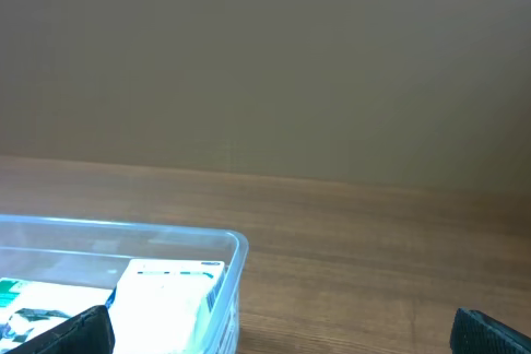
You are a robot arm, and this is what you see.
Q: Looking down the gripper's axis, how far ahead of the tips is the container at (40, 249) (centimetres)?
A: 19.2
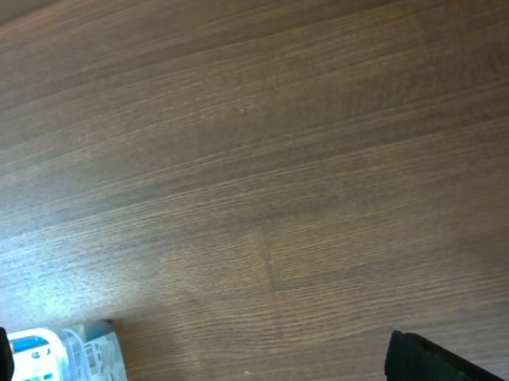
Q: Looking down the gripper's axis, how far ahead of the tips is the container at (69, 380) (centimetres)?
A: 12.4
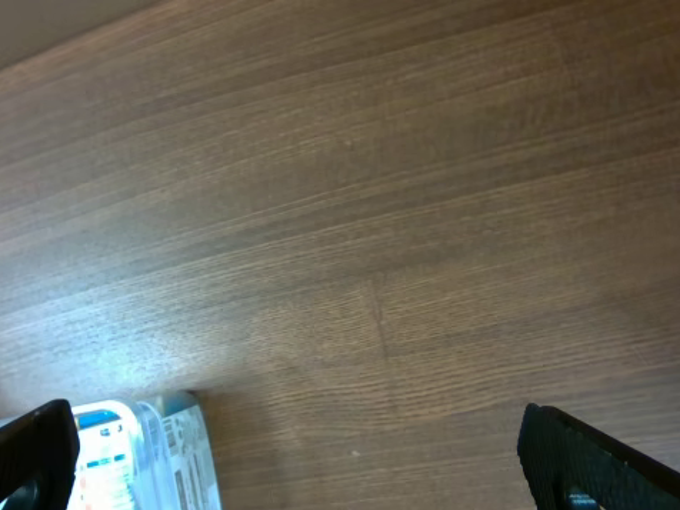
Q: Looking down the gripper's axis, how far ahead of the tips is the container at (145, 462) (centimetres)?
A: 12.4
